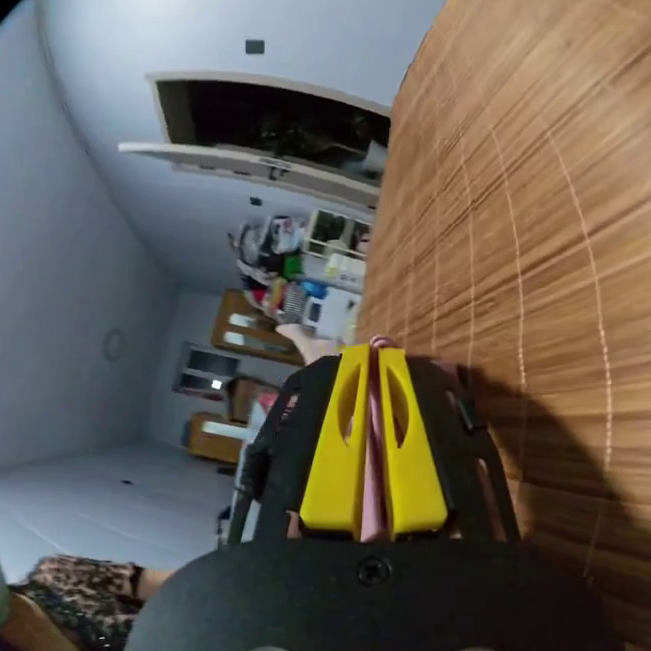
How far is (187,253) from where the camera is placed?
4.088 m

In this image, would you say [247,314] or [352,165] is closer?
[352,165]

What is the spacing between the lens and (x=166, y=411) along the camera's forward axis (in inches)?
187.74

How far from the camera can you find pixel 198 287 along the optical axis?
5314 mm

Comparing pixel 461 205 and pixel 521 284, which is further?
pixel 461 205

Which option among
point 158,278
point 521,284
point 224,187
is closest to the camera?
point 521,284

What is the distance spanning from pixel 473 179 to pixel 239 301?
16.184 ft

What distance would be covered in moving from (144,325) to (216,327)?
130.6 cm

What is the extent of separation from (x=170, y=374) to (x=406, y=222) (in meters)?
5.595

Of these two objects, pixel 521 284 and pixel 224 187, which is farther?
pixel 224 187

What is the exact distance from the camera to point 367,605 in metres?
0.034

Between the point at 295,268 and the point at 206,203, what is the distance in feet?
4.248

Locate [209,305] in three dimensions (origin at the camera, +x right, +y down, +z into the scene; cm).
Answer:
(-229.2, -42.4, 537.2)

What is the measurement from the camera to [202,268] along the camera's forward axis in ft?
14.783

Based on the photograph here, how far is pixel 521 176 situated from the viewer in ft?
0.592

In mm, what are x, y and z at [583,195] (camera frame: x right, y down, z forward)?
(152, -89, 115)

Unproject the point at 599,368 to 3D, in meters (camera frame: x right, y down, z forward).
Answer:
(0.133, 0.017, 0.093)

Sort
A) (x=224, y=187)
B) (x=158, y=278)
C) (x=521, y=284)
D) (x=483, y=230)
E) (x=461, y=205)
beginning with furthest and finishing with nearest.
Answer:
(x=158, y=278) > (x=224, y=187) > (x=461, y=205) > (x=483, y=230) > (x=521, y=284)

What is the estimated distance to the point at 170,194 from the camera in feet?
9.117

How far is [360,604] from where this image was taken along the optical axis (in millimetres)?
34

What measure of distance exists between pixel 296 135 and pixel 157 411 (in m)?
4.997

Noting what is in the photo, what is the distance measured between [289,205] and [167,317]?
12.420ft

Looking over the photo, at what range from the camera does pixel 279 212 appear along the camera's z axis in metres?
2.879
